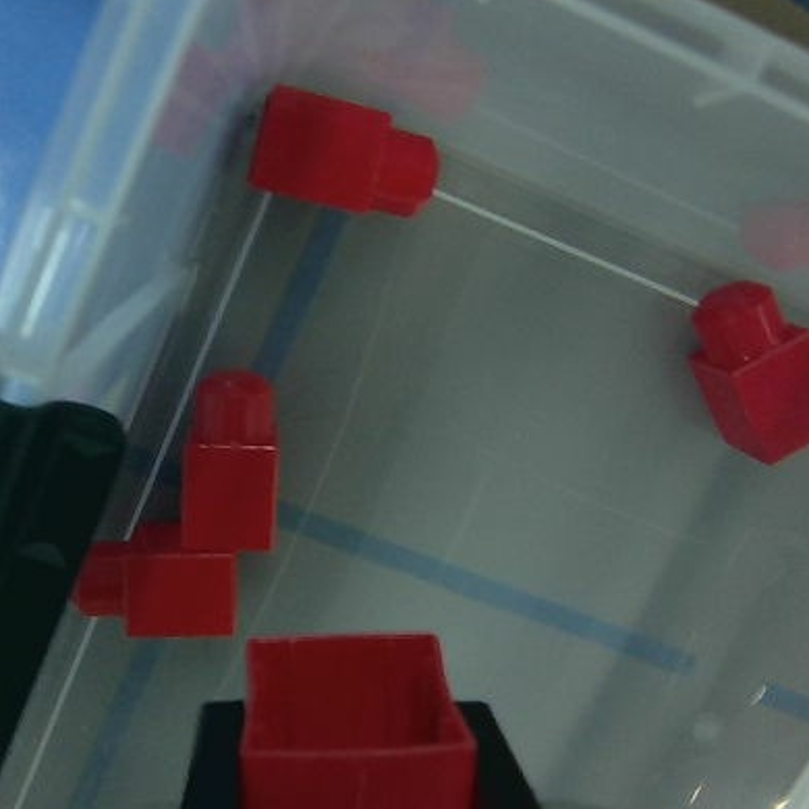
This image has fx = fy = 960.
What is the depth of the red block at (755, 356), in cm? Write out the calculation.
Physical size ≈ 5.6 cm
Edges: (726, 287), (796, 451)
Size in pixels = sqrt((796 - 726)^2 + (451 - 287)^2) = 178 px
Depth = focal length * physical size / size in pixels = 960 * 5.6 / 178 = 30.2 cm
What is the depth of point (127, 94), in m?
0.213
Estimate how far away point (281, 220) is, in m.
0.307
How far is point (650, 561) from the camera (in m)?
0.342
